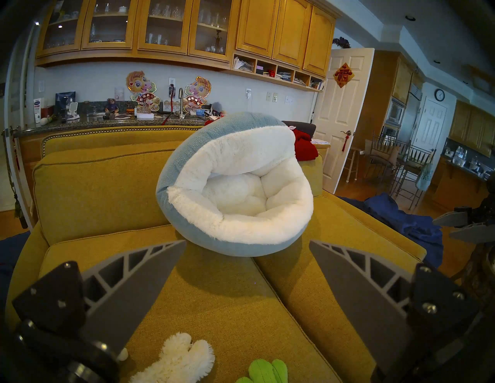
- If a depth cutoff kept only the closer of the white plush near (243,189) and the green toy, would the white plush be kept?
- No
- If the image is read out row by row starting from the top, is the white plush reached before the green toy?
- Yes
